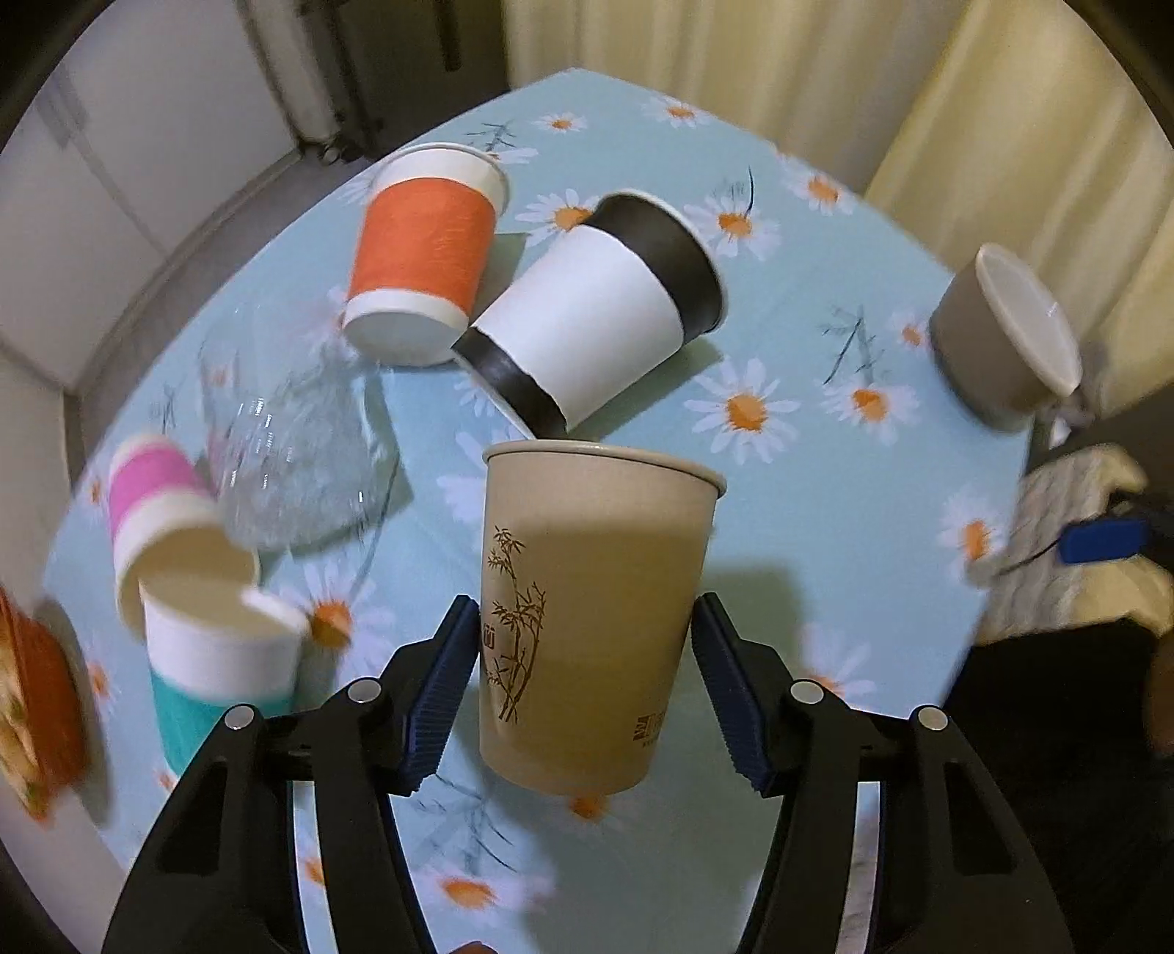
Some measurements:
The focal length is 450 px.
Wider than 0.098 m? I mean the tan paper cup at pixel 596,534.
A) No B) Yes
A
